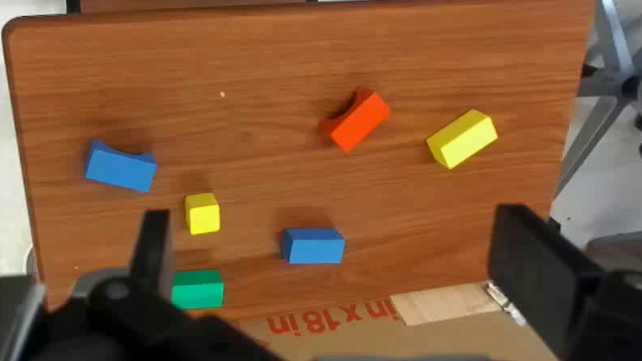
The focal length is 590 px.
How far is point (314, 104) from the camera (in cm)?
59.6
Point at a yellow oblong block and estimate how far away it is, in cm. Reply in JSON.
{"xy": [463, 139], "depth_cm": 63.9}
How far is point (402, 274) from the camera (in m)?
0.72
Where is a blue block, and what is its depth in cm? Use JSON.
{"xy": [312, 248], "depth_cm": 64.1}
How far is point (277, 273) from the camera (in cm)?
67.2
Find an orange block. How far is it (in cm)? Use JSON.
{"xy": [357, 118], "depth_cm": 59.8}
